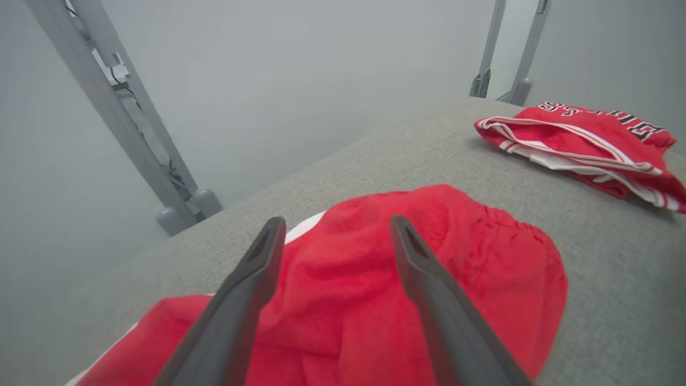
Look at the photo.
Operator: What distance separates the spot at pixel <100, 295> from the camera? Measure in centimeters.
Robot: 22.5 cm
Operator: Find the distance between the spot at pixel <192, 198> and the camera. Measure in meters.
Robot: 0.530 m
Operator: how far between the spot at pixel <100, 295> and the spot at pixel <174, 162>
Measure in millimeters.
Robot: 311 mm
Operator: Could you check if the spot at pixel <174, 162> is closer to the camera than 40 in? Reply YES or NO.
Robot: YES
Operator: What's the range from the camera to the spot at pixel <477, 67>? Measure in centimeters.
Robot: 93.2 cm
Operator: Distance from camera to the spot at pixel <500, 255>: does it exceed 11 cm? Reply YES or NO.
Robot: YES
